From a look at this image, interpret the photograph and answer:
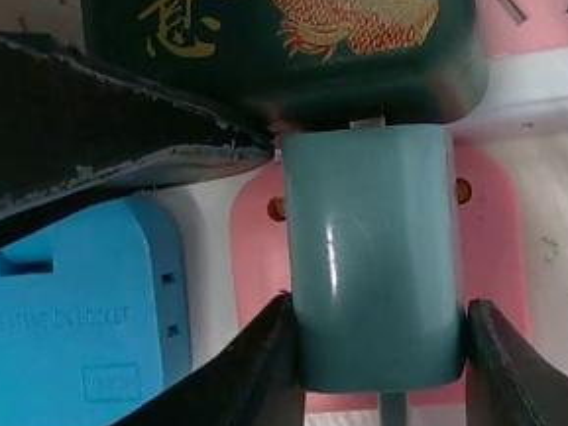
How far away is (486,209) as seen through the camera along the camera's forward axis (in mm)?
165

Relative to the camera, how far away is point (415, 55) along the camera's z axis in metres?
0.100

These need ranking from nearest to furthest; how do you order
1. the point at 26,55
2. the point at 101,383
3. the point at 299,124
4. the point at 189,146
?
the point at 26,55, the point at 189,146, the point at 299,124, the point at 101,383

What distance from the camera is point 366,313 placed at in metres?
0.118

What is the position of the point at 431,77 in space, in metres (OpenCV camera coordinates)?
(0.020, -0.018, 0.103)

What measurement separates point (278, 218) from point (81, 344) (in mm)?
56

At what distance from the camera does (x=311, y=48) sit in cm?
10.3

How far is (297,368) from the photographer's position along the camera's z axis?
127mm

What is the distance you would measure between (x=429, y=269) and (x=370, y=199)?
14 mm

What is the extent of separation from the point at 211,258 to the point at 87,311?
0.105 ft

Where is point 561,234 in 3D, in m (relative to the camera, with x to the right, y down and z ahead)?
(0.065, 0.005, 0.175)

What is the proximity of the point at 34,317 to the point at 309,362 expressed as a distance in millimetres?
95

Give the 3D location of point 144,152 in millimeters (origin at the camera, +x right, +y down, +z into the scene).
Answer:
(-15, -7, 91)

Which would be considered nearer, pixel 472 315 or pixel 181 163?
pixel 181 163

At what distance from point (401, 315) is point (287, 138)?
0.033 meters

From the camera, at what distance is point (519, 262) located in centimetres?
16.5

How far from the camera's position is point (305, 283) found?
122 millimetres

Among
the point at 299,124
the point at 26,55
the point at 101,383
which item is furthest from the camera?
the point at 101,383

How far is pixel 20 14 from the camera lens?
14.5 centimetres

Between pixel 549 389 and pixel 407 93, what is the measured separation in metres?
0.044

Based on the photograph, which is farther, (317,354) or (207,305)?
(207,305)

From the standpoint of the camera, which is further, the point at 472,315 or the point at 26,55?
the point at 472,315

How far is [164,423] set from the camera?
8.8cm
